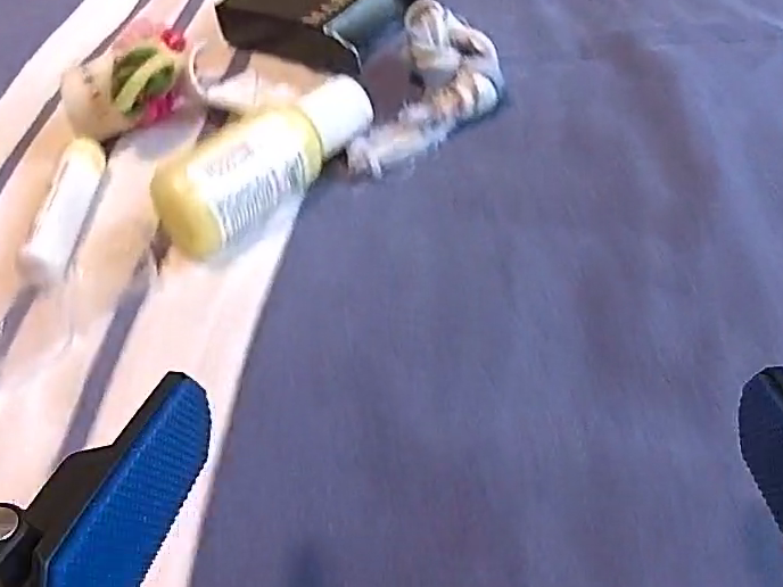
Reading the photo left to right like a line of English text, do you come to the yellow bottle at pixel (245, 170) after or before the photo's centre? before
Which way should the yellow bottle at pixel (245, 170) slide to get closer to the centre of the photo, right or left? right
